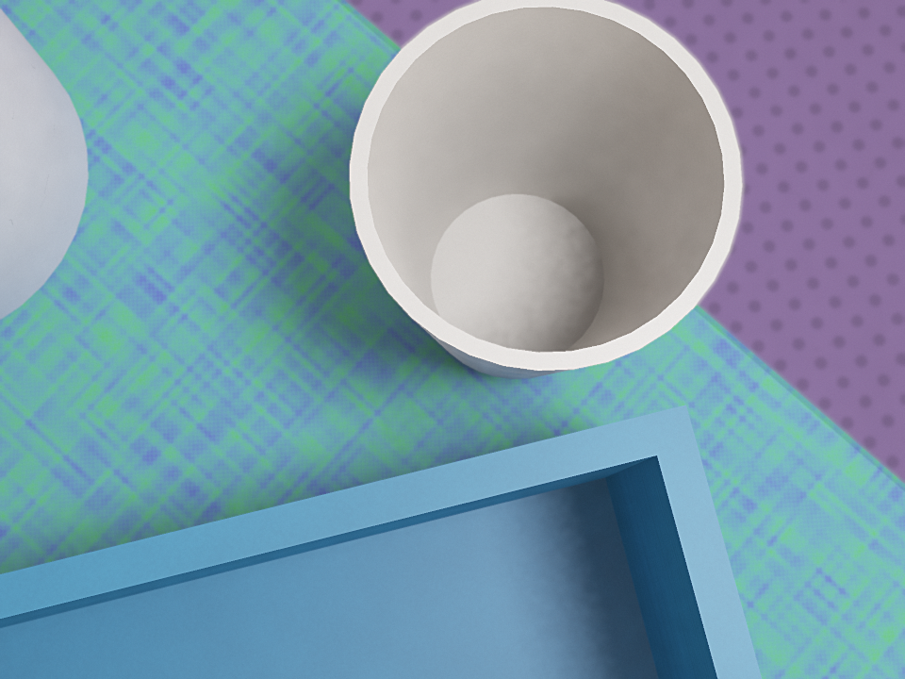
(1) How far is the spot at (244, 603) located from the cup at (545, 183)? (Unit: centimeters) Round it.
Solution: Roughly 12 centimeters in a straight line.
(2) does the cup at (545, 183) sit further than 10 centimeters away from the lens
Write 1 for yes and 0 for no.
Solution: 1
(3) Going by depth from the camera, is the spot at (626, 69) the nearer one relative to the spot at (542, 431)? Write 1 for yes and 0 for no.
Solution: 1
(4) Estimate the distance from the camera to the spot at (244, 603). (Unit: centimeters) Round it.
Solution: I'd estimate 29 centimeters.
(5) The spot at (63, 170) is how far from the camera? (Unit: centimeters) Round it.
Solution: Looks like 29 centimeters.
